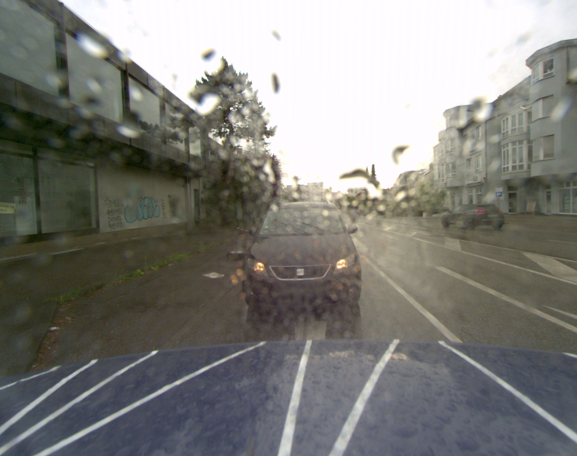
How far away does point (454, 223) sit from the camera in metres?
15.4

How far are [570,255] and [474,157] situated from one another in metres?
22.1

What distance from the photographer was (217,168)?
810 inches

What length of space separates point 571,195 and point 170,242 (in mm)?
26104

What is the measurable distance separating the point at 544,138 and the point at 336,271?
23.2m

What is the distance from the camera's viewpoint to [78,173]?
11770mm

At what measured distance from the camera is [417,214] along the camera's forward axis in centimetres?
3775

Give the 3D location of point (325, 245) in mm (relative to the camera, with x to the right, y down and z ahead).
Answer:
(608, 265, 4089)

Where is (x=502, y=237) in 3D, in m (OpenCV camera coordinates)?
(10.05, 0.45, 11.24)

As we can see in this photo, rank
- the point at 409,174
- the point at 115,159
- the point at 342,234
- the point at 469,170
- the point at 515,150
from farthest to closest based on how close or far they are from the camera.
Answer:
the point at 409,174 → the point at 469,170 → the point at 515,150 → the point at 115,159 → the point at 342,234

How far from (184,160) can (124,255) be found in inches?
277

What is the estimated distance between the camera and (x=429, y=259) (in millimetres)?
7573

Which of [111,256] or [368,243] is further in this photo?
[368,243]

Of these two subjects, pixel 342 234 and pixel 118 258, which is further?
pixel 118 258

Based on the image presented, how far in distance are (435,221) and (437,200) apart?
53.3 ft

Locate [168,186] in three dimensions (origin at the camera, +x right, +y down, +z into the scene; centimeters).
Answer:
(-690, -247, 1563)

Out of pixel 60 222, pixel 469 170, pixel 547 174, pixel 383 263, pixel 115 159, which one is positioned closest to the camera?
pixel 383 263

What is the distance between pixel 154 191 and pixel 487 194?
2685 cm

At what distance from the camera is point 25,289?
5656 mm

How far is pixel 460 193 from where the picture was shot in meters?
28.8

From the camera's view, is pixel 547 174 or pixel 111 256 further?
pixel 547 174

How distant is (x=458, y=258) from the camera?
291 inches

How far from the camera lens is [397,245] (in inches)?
417
